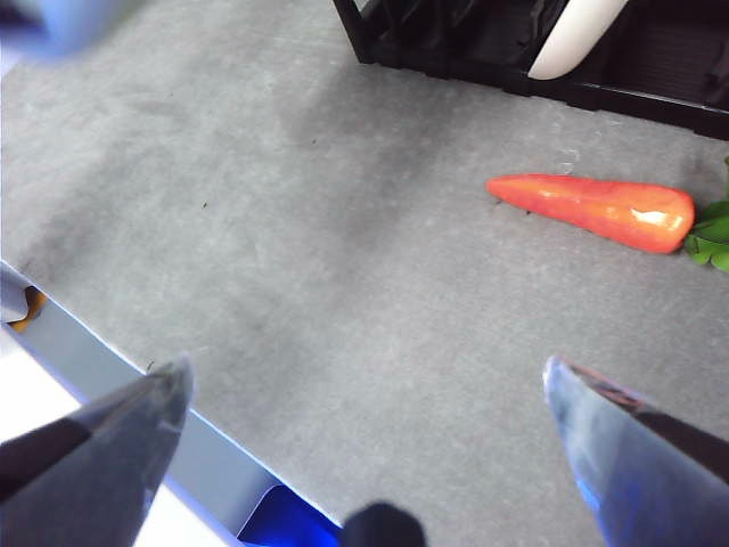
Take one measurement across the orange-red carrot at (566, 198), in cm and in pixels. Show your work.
True size: about 13.7 cm
Edges: (488, 180), (690, 227)
Size in the image = sqrt((690 - 488)^2 + (227 - 180)^2) = 207 px
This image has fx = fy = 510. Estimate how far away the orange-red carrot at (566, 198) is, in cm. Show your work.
Depth = focal length * true size / size in the image = 510 * 13.7 / 207 = 33.8 cm
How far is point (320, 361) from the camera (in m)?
0.384
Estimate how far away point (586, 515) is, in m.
0.292
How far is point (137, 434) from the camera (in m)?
0.102
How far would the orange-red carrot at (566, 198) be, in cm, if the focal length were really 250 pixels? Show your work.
Depth = focal length * true size / size in the image = 250 * 13.7 / 207 = 16.5 cm
